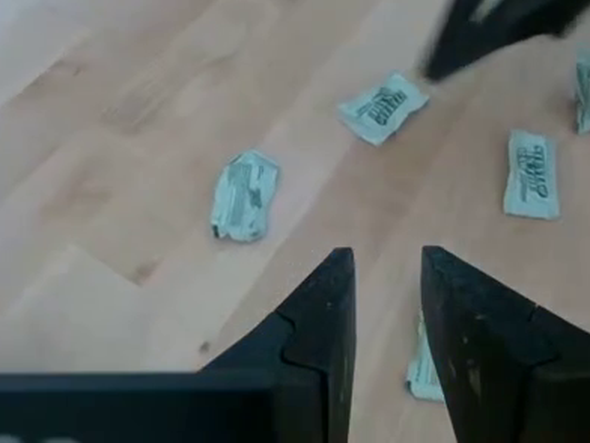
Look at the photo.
Question: Is the breadth of the sachet smaller than 70 mm? Reply YES or NO.
Answer: YES

